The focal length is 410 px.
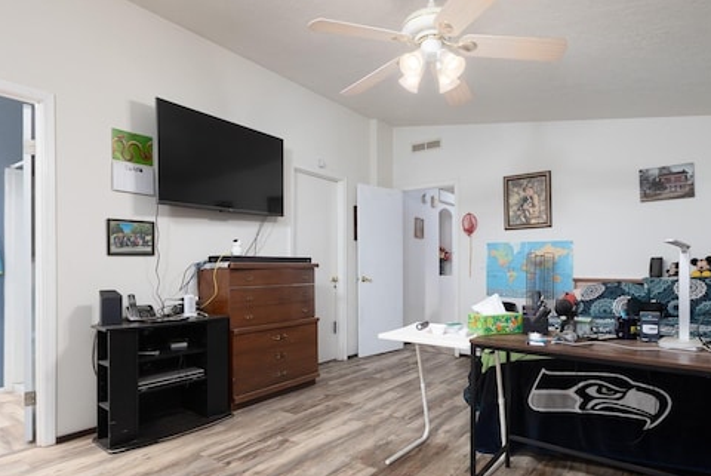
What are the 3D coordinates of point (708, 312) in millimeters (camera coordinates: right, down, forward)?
(3125, 657, 3462)

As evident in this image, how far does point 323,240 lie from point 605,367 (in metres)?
3.21

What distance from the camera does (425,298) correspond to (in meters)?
6.38

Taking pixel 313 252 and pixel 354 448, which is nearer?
pixel 354 448

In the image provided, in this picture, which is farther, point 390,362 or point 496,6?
point 390,362

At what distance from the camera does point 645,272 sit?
13.9ft

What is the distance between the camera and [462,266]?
536 centimetres

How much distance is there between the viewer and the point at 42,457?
244 cm

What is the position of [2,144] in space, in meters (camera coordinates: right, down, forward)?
(-3.20, -0.83, 3.98)

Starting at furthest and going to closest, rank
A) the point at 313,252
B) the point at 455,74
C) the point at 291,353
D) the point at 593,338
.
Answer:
the point at 313,252 > the point at 291,353 > the point at 455,74 > the point at 593,338

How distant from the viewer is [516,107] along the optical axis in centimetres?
448

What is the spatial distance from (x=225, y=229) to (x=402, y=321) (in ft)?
9.22

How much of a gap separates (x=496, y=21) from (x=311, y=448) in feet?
9.91

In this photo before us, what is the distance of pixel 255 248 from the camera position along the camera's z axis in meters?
3.99

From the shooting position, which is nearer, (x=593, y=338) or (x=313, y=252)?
(x=593, y=338)

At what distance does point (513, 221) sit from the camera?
5045 mm

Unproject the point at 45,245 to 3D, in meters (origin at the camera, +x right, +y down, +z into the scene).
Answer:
(-1.93, 0.06, 2.67)

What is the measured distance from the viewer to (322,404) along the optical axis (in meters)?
3.29

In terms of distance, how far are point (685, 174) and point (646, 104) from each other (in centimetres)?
86

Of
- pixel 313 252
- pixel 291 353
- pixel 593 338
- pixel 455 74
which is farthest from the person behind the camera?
pixel 313 252

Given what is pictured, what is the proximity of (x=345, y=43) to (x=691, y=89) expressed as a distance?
9.70ft

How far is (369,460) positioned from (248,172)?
256 cm

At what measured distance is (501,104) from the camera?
14.5 feet
